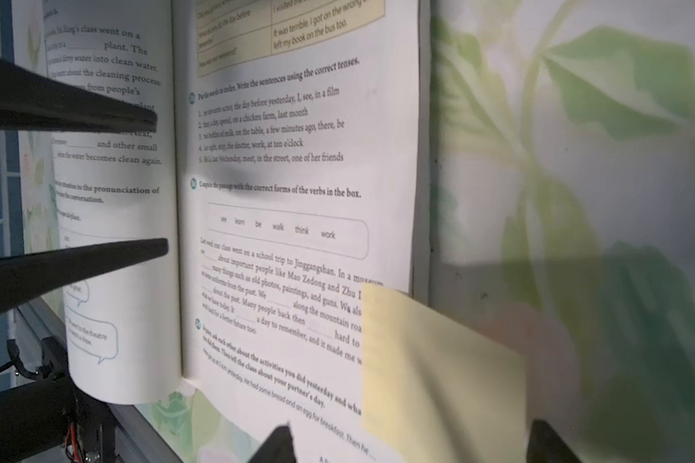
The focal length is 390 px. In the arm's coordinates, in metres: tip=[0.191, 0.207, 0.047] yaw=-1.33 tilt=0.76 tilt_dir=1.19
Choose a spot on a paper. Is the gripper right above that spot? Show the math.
Paper: pixel (440, 385)
Where the gripper would land: (456, 388)
Error right in the picture ≈ -0.006 m
Error up in the picture ≈ -0.001 m
Picture right, in the arm's axes = (cos(yaw), sin(yaw)) = (cos(-1.33), sin(-1.33)) = (0.238, -0.971)
Picture up, in the arm's axes = (-sin(yaw), cos(yaw)) = (0.971, 0.238)
Move = error right * picture right + error up * picture up = -0.006 * (0.238, -0.971) + (-0.001) * (0.971, 0.238) = (-0.002, 0.006) m
Target = tip + move = (0.191, 0.207) + (-0.002, 0.006) = (0.189, 0.213) m
Length of the move = sqrt((-0.002)^2 + 0.006^2) = 0.006 m
Lined up (within 0.02 m)? 0.006 < 0.02, so yes
